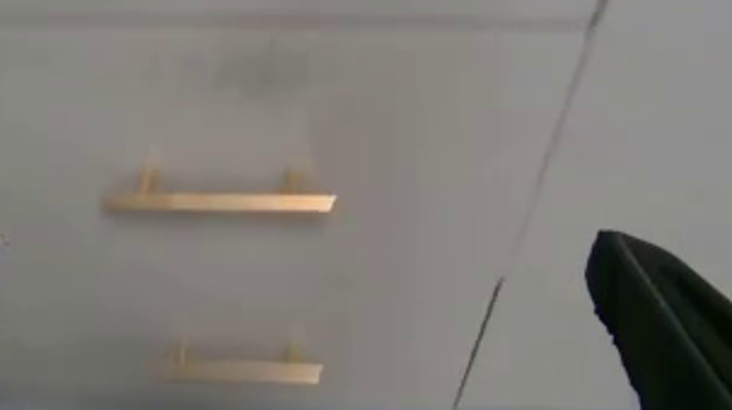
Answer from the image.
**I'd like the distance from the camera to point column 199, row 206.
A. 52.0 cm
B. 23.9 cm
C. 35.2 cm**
A.

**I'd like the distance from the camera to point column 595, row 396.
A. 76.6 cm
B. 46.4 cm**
A.

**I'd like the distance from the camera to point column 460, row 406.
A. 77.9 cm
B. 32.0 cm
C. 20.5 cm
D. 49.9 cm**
A.

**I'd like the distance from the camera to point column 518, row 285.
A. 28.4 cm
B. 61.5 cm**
B.

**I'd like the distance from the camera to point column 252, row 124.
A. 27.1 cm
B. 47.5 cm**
B.

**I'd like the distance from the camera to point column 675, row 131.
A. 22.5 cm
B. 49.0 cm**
B.

